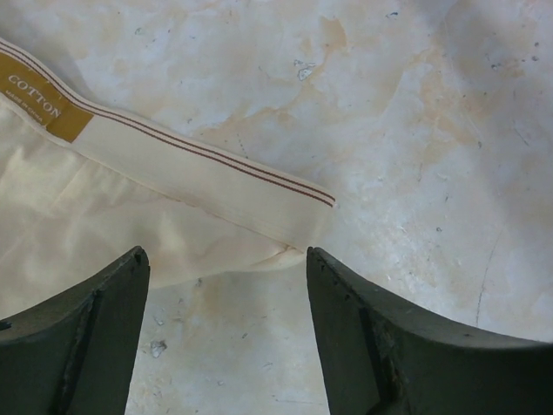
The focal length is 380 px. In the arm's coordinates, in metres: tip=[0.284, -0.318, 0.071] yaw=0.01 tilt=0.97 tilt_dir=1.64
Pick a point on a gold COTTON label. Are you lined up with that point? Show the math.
Gold COTTON label: at (1, 71)
Where the gripper would land if it went straight down: (232, 255)
Gap right in the picture ~ -0.110 m
Gap up in the picture ~ 0.087 m
Picture right, in the arm's axes = (cos(yaw), sin(yaw)) = (cos(0.01), sin(0.01)) = (1.000, 0.010)
Picture up, in the arm's axes = (-sin(yaw), cos(yaw)) = (-0.010, 1.000)
Move = gap right * picture right + gap up * picture up = -0.110 * (1.000, 0.010) + 0.087 * (-0.010, 1.000) = (-0.111, 0.086) m
Goal = tip + move = (0.284, -0.318) + (-0.111, 0.086) = (0.173, -0.232) m
Distance to move = sqrt((-0.111)**2 + 0.086**2) = 0.140 m
Lined up (within 0.02 m)? 0.140 >= 0.02, so no
